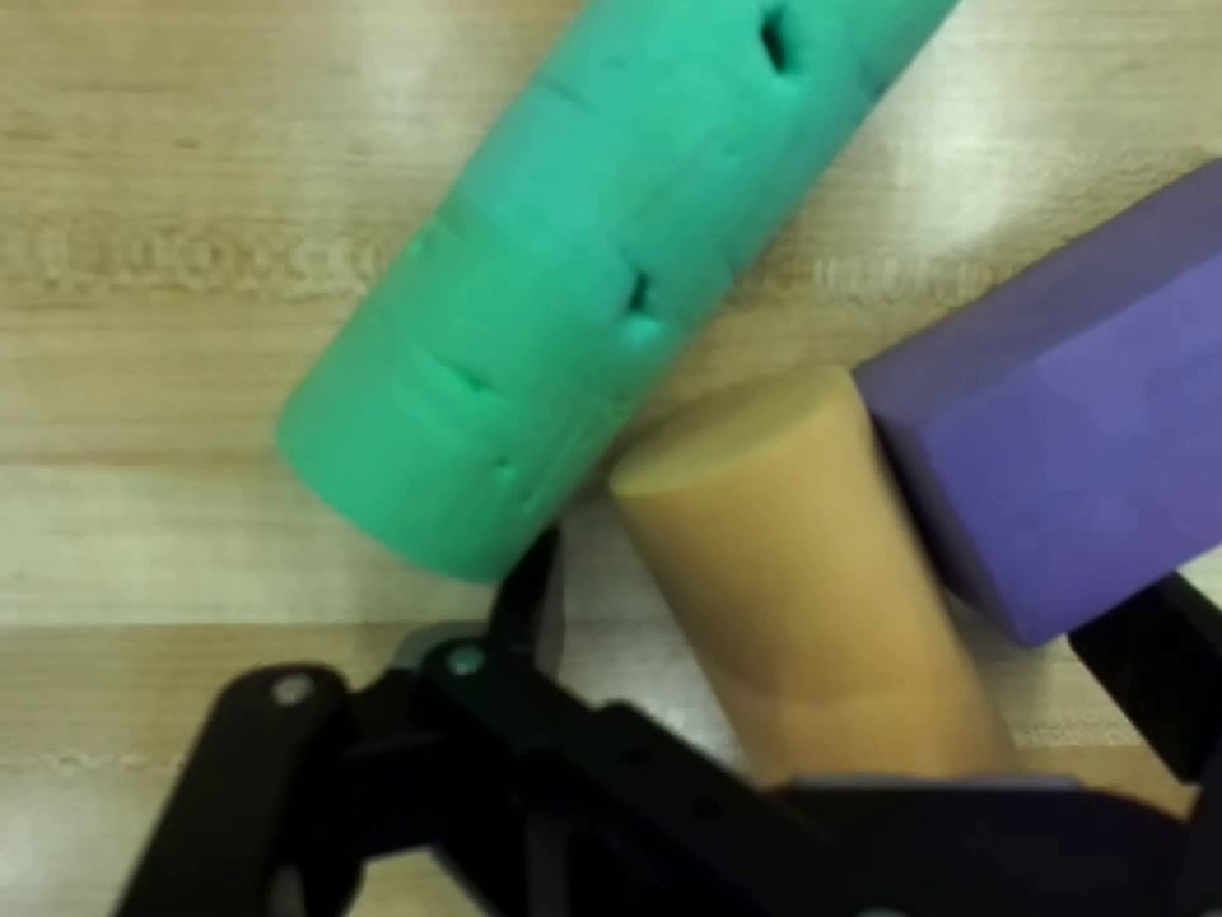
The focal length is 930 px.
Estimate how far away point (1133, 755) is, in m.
0.17
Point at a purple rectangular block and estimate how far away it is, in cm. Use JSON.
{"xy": [1218, 352], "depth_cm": 11.4}
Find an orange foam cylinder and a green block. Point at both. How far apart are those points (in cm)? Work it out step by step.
Orange foam cylinder: at (755, 494), depth ≈ 11.5 cm
Green block: at (686, 112), depth ≈ 10.5 cm
Gap across the image ≈ 4.4 cm
Depth gap = 11.5 - 10.5 = 1.0 cm
Total distance = √(gap across the image² + depth gap²) = √(4.4² + 1.0²) = 4.5 cm
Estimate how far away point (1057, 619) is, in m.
0.12
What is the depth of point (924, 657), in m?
0.12
